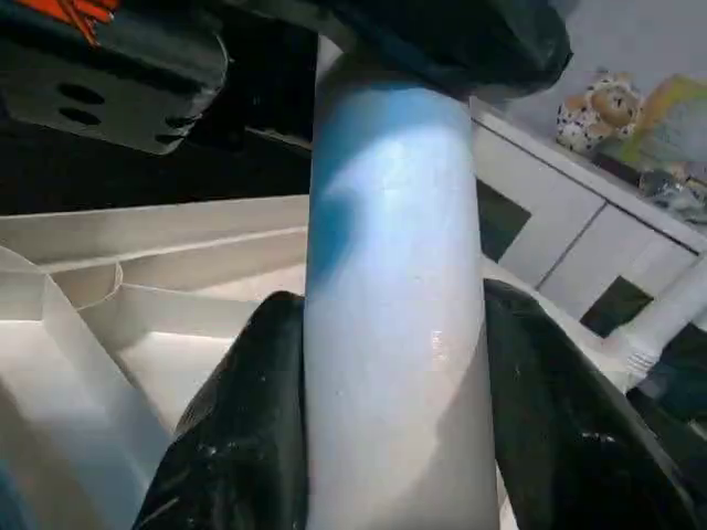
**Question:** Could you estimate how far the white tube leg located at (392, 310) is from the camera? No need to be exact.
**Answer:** 8 cm.

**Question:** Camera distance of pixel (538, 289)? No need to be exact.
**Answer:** 52 cm.

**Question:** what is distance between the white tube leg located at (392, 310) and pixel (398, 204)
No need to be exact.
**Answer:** 2 cm.

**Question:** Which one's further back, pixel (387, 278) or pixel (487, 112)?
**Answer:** Pixel (487, 112).

